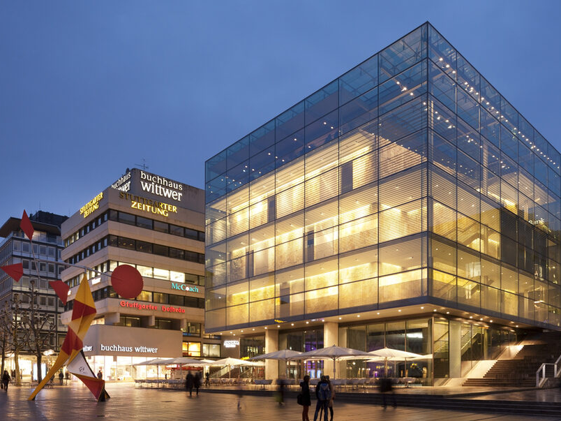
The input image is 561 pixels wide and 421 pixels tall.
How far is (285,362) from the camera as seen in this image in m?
48.4

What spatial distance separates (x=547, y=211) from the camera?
50.6 metres

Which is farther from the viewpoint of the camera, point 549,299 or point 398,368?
point 549,299

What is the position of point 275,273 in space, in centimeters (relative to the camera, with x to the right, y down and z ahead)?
(-42, 500, 4626)

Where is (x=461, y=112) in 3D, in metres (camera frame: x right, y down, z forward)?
(12.71, -6.91, 40.53)

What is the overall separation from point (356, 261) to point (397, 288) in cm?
415

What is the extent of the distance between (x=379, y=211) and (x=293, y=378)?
15.9 metres

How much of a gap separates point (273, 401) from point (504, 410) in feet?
41.7

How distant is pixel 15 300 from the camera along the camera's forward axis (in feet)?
245

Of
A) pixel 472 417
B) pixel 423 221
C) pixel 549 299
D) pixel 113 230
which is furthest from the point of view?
pixel 113 230

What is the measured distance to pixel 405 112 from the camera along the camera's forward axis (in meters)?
38.3

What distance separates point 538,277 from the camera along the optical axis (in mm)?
47094

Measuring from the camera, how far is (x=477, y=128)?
42.2 metres

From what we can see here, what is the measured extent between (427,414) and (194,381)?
796 inches

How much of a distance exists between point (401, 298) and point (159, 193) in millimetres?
48558

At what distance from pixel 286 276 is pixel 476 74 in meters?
21.0

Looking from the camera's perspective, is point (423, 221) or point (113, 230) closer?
point (423, 221)

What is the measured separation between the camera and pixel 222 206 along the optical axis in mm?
53991

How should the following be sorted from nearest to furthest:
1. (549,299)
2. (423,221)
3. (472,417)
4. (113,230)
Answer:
(472,417) < (423,221) < (549,299) < (113,230)

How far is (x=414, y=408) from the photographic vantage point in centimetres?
2637

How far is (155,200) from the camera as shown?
7650 centimetres

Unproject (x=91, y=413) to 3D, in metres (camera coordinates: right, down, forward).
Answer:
(-7.71, 8.29, 23.87)

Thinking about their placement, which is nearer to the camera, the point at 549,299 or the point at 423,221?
the point at 423,221
